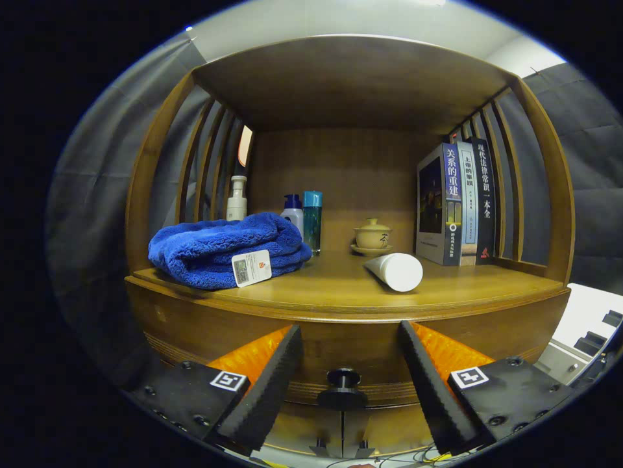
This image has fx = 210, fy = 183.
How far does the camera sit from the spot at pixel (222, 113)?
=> about 36.0 cm
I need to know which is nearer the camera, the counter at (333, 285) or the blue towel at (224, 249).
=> the blue towel
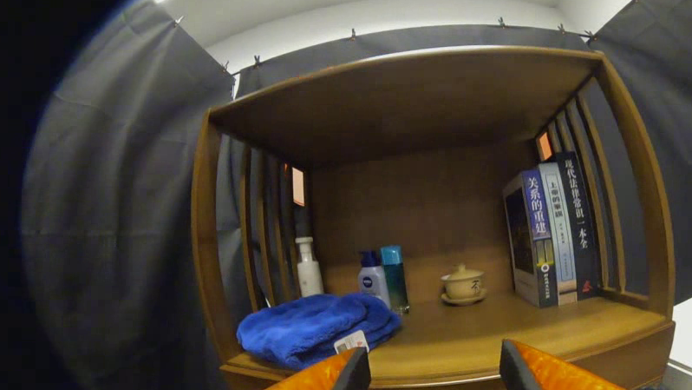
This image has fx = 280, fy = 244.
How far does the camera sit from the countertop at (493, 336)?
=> about 27.2 cm
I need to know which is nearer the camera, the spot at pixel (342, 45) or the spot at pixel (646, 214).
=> the spot at pixel (646, 214)
